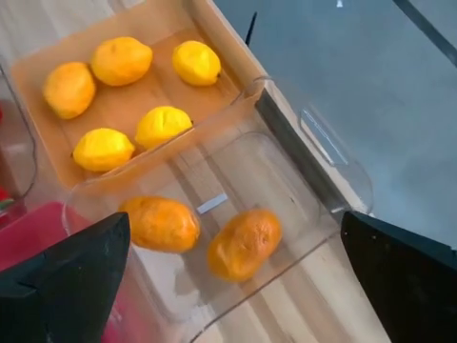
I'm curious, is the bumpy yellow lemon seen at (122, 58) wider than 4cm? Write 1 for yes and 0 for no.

1

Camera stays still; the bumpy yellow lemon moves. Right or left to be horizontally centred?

Right.

